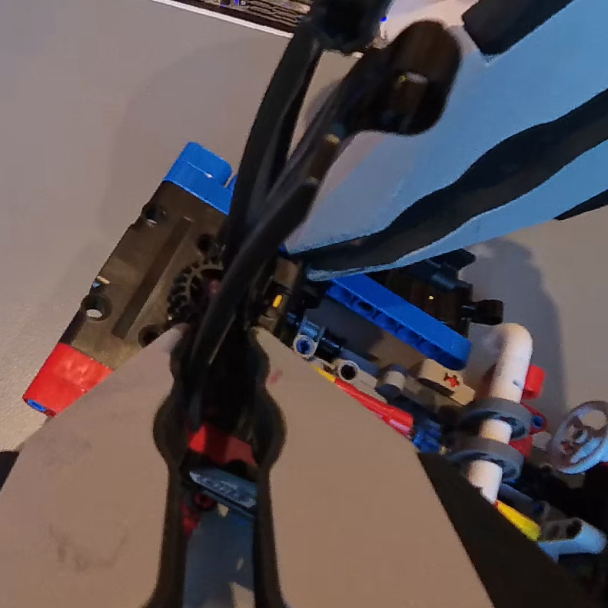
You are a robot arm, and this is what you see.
The camera is separated from pixel (245, 424) by 14.5cm.
The distance from pixel (98, 10) to pixel (245, 424) is 18.9cm.
The real-world distance between pixel (586, 407) and pixel (436, 374) is approximately 5.0cm.
From the lens, pixel (214, 365) is about 13.8cm away.
The vector from pixel (249, 463) to pixel (240, 489) has a length of 0.8cm.
The camera is separated from pixel (240, 489) by 13.7cm.
